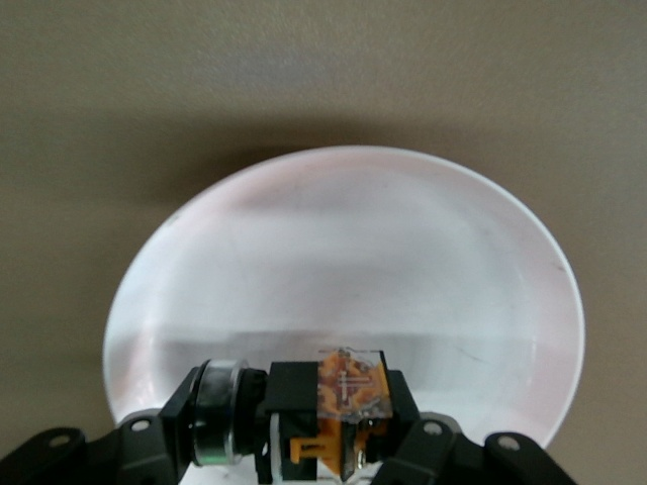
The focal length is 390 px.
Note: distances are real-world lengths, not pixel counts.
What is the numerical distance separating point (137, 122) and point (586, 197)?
173 mm

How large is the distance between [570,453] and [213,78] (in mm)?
244

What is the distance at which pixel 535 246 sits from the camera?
14.5cm

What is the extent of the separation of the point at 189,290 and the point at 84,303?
46mm

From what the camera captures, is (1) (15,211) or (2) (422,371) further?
(2) (422,371)

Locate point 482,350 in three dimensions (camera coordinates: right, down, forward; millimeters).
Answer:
(70, 47, 174)

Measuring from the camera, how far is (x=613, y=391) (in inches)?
7.46

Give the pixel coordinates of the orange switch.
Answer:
(339, 410)

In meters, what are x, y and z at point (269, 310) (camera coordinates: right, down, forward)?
(-0.023, 0.027, 0.161)

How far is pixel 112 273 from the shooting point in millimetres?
156

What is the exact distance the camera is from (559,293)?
0.151m

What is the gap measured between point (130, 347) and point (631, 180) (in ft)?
0.680

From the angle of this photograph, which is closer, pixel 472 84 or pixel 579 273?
pixel 472 84

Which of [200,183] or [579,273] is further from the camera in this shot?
[579,273]

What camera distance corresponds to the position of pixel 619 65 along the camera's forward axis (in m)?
0.139

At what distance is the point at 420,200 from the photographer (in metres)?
0.145

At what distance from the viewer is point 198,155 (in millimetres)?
142

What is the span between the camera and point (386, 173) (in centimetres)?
13.9
